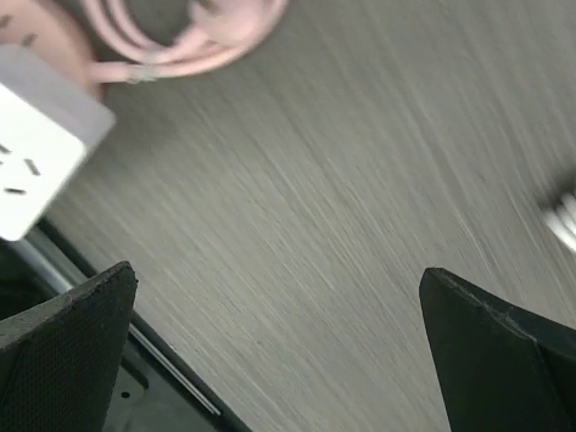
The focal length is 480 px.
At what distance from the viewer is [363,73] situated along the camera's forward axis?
283mm

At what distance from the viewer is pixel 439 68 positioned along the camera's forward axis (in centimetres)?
28.7

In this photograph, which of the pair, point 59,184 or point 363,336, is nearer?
point 59,184

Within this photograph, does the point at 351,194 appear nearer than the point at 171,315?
Yes

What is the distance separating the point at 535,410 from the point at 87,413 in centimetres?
9.8

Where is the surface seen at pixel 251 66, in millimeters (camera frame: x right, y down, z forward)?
(-21, -86, 275)

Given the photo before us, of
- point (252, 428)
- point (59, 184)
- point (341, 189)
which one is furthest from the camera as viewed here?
point (252, 428)

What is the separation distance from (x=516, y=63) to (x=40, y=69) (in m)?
0.27

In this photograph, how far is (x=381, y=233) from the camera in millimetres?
324

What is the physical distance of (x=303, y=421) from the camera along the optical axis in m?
0.38

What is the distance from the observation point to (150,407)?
35.4 centimetres

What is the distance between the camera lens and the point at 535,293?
358 millimetres

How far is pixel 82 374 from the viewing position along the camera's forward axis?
11.2 centimetres

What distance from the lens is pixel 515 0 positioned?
276 mm

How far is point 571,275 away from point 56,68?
368mm

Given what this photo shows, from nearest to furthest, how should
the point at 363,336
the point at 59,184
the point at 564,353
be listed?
the point at 564,353 < the point at 59,184 < the point at 363,336

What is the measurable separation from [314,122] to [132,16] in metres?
0.12

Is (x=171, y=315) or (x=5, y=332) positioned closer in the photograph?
(x=5, y=332)

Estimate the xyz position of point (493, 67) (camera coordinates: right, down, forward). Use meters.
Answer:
(0.125, -0.090, 0.289)

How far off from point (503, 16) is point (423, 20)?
4.9 cm

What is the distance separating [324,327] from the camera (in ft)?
1.15

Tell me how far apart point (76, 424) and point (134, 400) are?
265 mm

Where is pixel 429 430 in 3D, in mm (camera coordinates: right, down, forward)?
(120, 182, 400)
